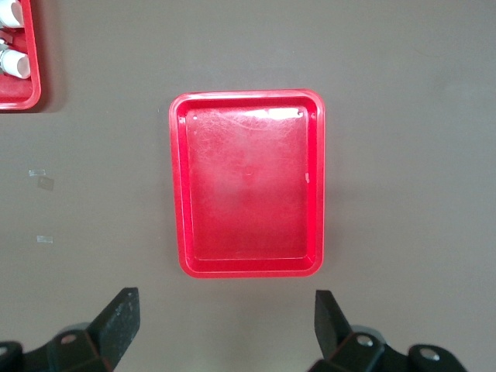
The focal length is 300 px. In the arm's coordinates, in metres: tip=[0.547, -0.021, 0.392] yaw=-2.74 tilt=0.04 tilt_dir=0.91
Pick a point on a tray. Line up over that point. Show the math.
Tray: at (248, 186)
Going straight down, the gripper lands at: (249, 190)
Offset right in the picture: about -0.002 m
Offset up in the picture: about 0.007 m
Picture right, in the arm's axes = (cos(yaw), sin(yaw)) = (cos(-2.74), sin(-2.74)) = (-0.920, -0.391)
Picture up, in the arm's axes = (-sin(yaw), cos(yaw)) = (0.391, -0.920)
Move = offset right * picture right + offset up * picture up = -0.002 * (-0.920, -0.391) + 0.007 * (0.391, -0.920) = (0.005, -0.006) m
New position = tip + move = (0.547, -0.021) + (0.005, -0.006) = (0.552, -0.027) m
Distance to move = sqrt(0.005^2 + (-0.006)^2) = 0.008 m
Lined up before moving (within 0.02 m)? 0.008 < 0.02, so yes
